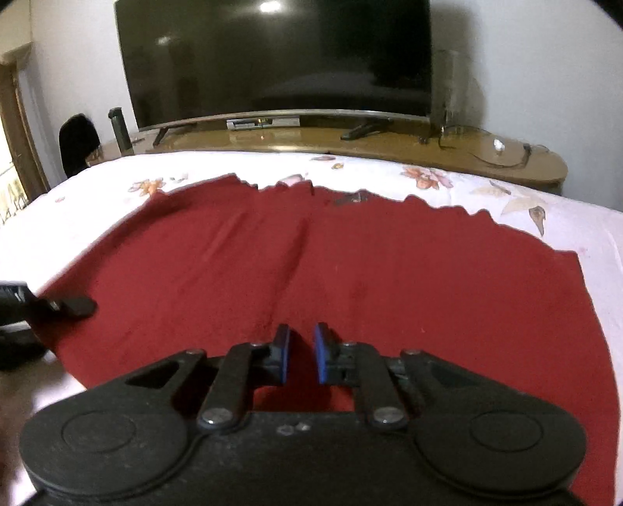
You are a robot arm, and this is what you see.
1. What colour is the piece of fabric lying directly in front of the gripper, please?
The piece of fabric is red.
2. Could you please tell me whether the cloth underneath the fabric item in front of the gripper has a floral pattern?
Yes, it has a pattern of flowers and leaves.
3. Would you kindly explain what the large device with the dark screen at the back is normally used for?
It is a television, normally used for watching programmes and films.
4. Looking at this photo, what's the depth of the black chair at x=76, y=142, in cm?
Roughly 160.4 cm.
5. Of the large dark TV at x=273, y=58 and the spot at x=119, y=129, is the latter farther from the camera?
Yep.
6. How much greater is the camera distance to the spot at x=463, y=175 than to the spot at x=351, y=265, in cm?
Roughly 13.9 cm.
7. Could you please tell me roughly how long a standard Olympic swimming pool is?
A standard Olympic swimming pool is 50 metres long.
